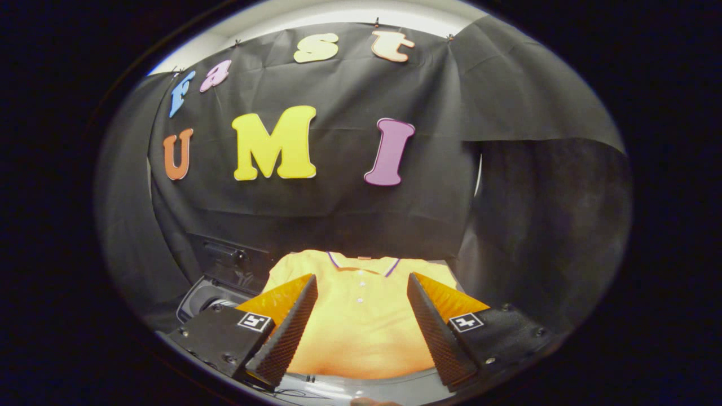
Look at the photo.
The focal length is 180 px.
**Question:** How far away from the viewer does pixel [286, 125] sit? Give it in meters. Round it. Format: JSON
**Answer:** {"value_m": 0.56}

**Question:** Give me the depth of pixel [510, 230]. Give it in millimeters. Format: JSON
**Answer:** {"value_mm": 426}

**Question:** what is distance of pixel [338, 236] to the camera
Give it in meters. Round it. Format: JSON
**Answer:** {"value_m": 0.78}

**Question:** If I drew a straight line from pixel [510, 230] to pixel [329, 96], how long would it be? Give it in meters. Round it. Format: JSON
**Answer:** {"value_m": 0.81}

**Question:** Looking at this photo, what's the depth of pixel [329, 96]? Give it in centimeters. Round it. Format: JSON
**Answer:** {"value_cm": 54}

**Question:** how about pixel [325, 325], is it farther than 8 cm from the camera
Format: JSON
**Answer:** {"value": true}

